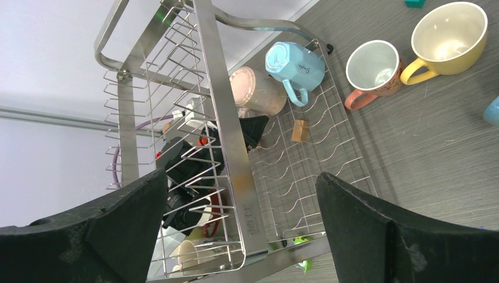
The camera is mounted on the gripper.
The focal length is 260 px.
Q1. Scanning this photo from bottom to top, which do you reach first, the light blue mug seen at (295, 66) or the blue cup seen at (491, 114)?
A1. the blue cup

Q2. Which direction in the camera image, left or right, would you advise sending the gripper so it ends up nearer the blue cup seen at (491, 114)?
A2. right

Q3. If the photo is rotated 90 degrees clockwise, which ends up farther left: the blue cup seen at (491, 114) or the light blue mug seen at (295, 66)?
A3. the blue cup

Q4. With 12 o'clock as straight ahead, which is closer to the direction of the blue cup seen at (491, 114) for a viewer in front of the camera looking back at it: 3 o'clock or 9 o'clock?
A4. 9 o'clock

